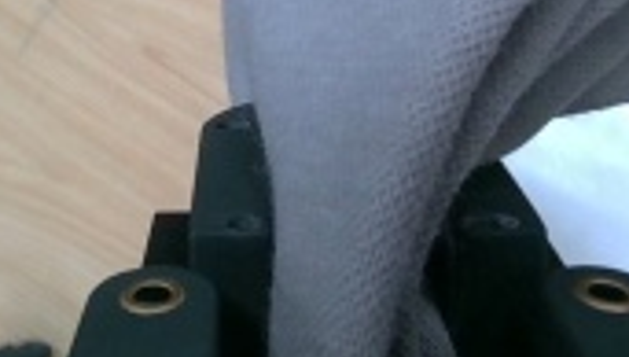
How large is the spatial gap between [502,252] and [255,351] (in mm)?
27

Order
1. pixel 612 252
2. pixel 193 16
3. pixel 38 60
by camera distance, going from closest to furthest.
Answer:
1. pixel 612 252
2. pixel 193 16
3. pixel 38 60

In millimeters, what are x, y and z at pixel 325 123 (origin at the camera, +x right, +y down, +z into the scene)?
(1, -6, 81)

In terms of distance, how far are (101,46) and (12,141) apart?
0.083 metres

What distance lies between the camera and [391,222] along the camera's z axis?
2.85 inches

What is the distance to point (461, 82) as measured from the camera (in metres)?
0.071

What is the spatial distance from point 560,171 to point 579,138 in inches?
0.63

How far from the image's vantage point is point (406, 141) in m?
0.072

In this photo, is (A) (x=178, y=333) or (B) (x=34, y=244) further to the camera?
(B) (x=34, y=244)

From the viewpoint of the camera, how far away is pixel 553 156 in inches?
13.83

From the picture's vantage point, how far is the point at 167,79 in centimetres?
44.2

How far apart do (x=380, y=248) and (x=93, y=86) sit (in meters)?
0.418

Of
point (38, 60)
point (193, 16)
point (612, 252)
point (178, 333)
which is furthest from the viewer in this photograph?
point (38, 60)

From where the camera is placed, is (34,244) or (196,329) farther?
(34,244)

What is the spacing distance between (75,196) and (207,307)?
40.3 cm

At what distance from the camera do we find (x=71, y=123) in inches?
18.34

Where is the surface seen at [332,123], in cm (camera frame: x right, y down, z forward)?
(0.2, -0.6, 8.0)

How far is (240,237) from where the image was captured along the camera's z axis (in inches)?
3.17

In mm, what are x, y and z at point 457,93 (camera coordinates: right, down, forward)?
(13, -8, 71)

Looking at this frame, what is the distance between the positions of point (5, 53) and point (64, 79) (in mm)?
57

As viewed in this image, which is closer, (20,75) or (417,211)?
(417,211)

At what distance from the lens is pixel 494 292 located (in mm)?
82

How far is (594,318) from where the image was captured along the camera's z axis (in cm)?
7.2
